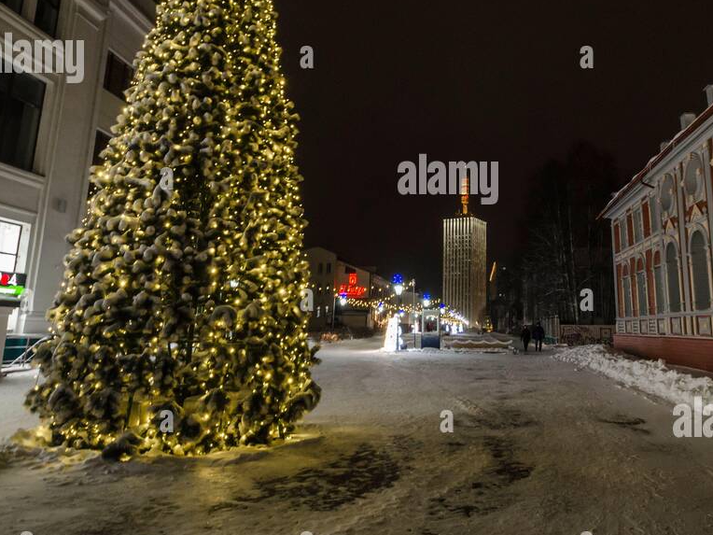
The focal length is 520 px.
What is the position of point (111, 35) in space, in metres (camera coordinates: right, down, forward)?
(-9.12, -9.01, 21.23)

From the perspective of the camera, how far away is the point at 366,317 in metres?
74.7

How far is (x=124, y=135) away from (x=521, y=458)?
5681 mm

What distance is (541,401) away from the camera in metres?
9.61

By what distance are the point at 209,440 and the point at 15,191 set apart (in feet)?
48.8

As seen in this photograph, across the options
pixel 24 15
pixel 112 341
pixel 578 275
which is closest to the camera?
pixel 112 341

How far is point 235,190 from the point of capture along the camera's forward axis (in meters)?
6.22

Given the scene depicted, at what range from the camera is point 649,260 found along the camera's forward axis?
2113 cm

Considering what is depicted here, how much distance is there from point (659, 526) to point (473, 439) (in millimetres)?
3059

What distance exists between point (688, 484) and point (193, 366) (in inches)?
193

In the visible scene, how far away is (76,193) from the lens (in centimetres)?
1953

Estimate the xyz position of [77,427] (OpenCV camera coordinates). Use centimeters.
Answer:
(-264, 153, 587)

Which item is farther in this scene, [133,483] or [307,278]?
[307,278]

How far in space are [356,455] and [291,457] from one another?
663 mm

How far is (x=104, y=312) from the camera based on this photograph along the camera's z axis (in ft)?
19.1

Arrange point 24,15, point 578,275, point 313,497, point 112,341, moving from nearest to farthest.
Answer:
1. point 313,497
2. point 112,341
3. point 24,15
4. point 578,275

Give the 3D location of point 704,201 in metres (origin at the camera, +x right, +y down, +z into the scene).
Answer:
(11.63, -2.18, 15.49)

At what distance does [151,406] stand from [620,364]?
1436 cm

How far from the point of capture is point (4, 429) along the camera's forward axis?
24.4ft

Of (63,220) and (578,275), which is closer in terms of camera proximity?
(63,220)

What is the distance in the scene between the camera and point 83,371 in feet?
19.3

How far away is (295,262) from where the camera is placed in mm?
6610

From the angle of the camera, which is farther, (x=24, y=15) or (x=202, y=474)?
(x=24, y=15)
